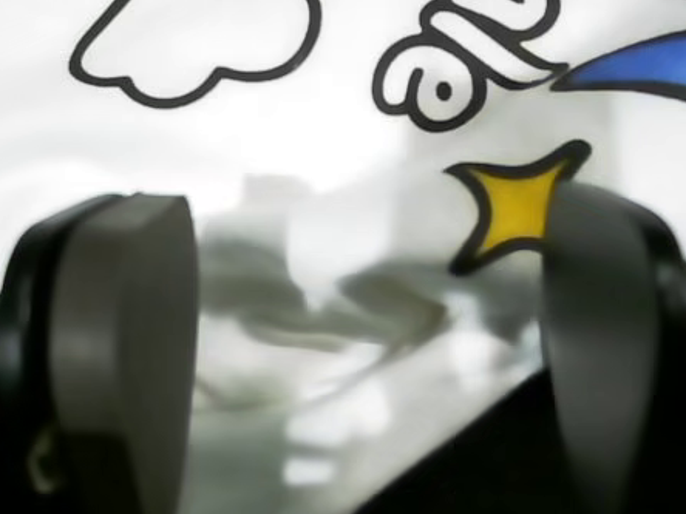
(1) Tell me how far into the scene the point at 328,405 sits, measured from the camera.
Solution: 6.7 inches.
(2) How far back from the lens is the point at 459,477?
Solution: 7.3 inches.
(3) Let me know the depth of the point at 671,155.
Solution: 7.0 inches.
(4) Can you measure the point at 51,82 to the point at 671,155?
Solution: They're about 5.2 inches apart.
(5) Please tell me the depth of the point at 308,218 as seen from the camera.
Solution: Maybe 6.9 inches.
